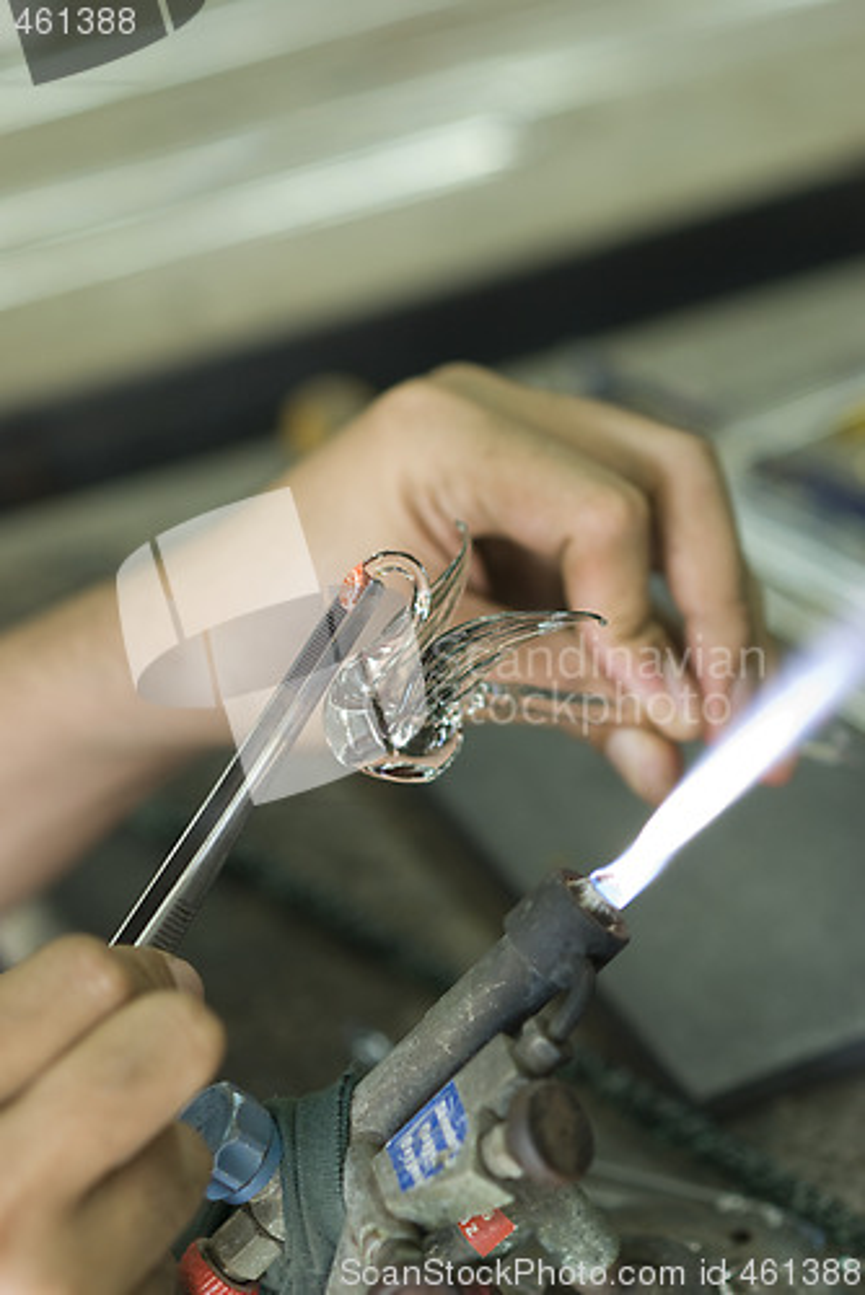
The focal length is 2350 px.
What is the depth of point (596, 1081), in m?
0.574
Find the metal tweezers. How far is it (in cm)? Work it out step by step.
Location: (247, 778)
Endpoints: (141, 944), (369, 578)
Apparent size = sqrt((369 - 141)^2 + (944 - 578)^2) = 431 px
Real size ≈ 8.5 cm
Distance = focal length * real size / apparent size = 2350 * 8.5 / 431 = 46.3 cm
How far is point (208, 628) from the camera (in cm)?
53.9
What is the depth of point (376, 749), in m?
0.461
